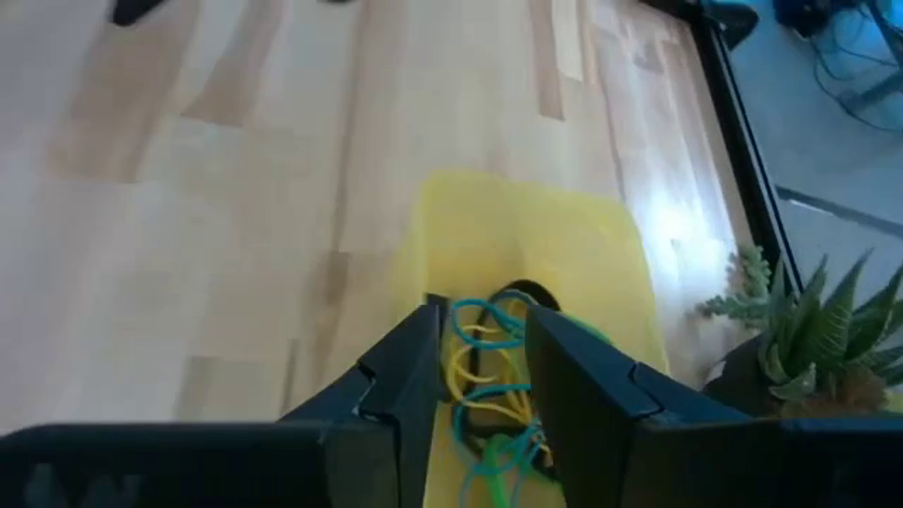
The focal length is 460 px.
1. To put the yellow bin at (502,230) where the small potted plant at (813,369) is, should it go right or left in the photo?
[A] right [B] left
[A]
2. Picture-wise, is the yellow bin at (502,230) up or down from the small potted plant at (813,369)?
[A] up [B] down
[A]
